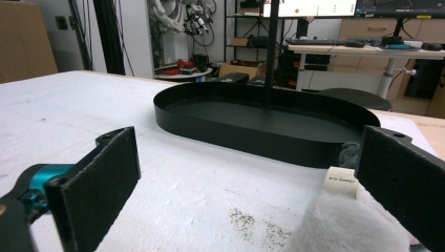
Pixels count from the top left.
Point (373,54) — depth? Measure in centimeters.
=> 116.5cm
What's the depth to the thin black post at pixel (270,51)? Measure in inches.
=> 12.6in
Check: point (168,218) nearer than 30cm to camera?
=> Yes
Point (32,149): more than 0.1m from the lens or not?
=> Yes
